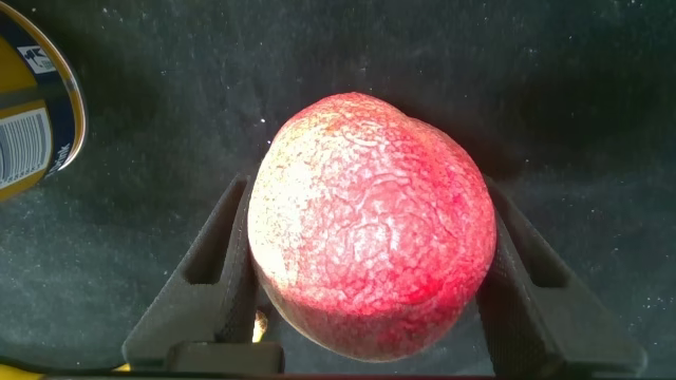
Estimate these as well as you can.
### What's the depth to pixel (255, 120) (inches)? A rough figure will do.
4 inches

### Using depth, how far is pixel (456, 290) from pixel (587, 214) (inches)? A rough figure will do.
3 inches

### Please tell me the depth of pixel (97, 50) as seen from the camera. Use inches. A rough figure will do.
4 inches

